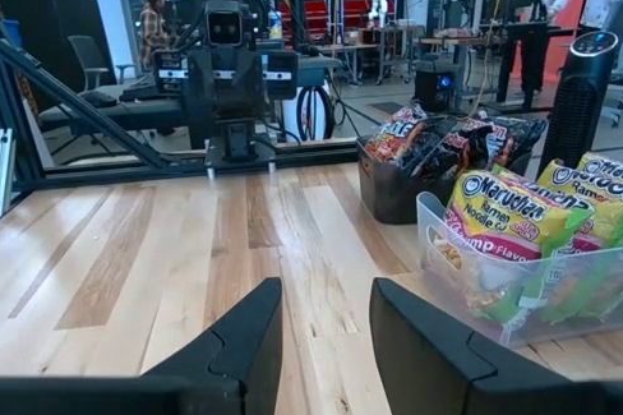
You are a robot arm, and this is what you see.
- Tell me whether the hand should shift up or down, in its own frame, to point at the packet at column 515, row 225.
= down
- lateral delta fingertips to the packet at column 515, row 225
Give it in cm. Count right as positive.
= 15.3
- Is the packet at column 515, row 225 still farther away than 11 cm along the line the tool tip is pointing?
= yep
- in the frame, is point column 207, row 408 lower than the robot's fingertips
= yep
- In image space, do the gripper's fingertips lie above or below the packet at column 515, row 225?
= below
